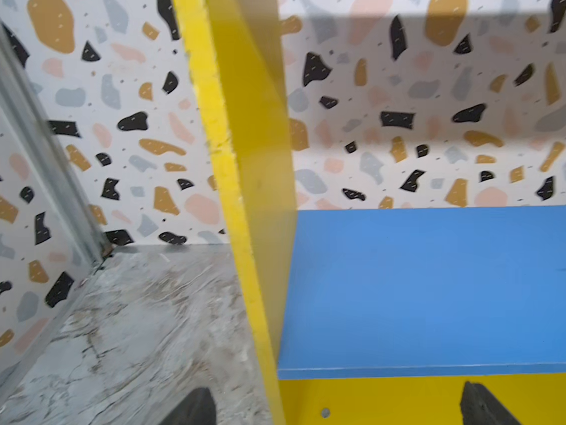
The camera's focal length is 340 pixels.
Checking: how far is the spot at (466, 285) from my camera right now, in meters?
0.288 meters
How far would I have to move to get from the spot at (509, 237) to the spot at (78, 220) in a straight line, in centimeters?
64.0 centimeters
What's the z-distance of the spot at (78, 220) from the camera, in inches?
24.3 inches
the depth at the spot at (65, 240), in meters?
0.619 meters
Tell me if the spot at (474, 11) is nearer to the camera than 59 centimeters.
yes
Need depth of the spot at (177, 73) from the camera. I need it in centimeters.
49.8 centimeters
